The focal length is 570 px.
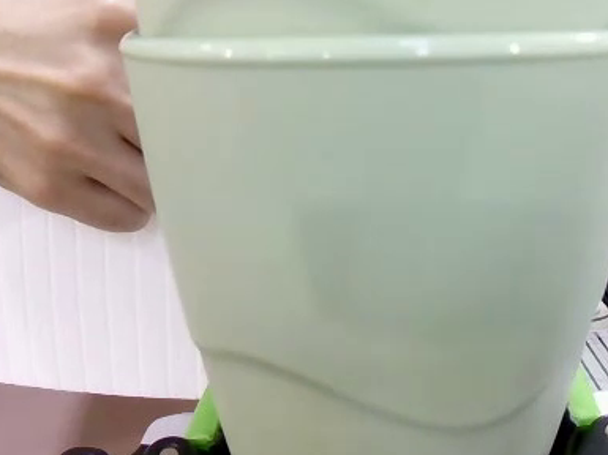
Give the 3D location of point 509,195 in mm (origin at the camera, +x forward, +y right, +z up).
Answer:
(62, 23, 3)

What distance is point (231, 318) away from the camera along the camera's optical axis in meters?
0.079

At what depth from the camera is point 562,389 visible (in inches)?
3.45

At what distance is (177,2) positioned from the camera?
0.064 metres

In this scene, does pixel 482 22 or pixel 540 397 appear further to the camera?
pixel 540 397

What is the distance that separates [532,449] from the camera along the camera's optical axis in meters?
0.092

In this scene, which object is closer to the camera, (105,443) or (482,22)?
(482,22)

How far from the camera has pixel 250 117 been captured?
6.2cm

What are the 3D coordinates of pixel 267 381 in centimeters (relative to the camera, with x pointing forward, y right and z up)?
(8.2, -0.5, -2.3)

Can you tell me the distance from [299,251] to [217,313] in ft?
0.063

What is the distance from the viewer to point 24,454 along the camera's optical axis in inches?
17.01

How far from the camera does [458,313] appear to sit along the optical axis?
70 mm

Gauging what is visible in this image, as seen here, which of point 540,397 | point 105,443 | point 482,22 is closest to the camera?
point 482,22

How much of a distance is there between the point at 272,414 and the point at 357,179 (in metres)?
0.043

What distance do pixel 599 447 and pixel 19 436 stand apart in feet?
1.634

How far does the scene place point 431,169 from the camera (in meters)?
0.060

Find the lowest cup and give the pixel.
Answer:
(381, 300)
